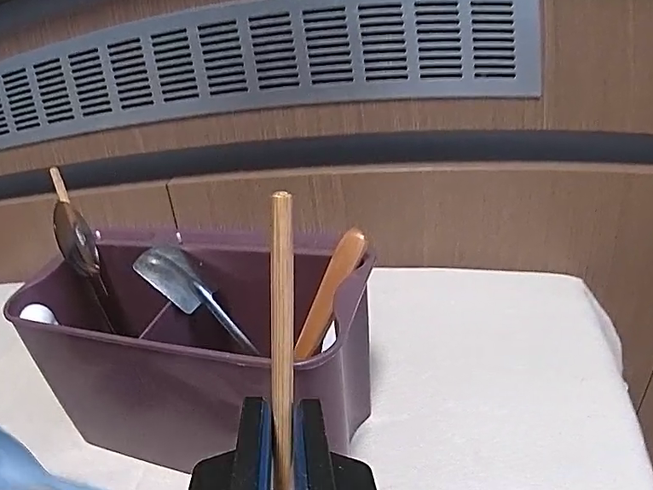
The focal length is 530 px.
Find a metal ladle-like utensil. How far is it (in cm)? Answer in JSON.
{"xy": [170, 277], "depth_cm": 26.7}
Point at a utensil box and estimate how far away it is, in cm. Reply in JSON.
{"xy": [182, 383], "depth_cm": 22.8}
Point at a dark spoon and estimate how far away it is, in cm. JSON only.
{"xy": [80, 234], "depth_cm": 29.6}
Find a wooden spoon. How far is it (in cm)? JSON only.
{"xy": [332, 289], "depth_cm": 24.4}
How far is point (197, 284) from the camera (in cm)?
27.3
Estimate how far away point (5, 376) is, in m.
0.380
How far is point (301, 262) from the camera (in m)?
0.264
